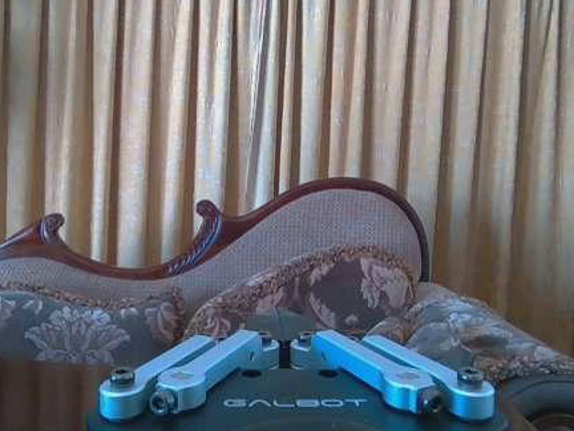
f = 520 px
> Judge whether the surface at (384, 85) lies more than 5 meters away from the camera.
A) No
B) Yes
A) No
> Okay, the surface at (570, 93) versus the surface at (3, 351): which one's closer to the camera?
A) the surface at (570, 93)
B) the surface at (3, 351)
B) the surface at (3, 351)
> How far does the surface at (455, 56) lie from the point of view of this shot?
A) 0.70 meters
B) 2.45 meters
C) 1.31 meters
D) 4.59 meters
B) 2.45 meters
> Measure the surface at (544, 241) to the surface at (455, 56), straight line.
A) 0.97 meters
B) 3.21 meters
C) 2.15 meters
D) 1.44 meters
A) 0.97 meters
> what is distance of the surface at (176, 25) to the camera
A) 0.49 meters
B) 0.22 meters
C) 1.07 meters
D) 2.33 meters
D) 2.33 meters
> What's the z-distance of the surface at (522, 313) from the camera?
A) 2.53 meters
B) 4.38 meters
A) 2.53 meters
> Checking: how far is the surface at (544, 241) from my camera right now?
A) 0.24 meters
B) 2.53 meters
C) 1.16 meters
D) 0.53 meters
B) 2.53 meters
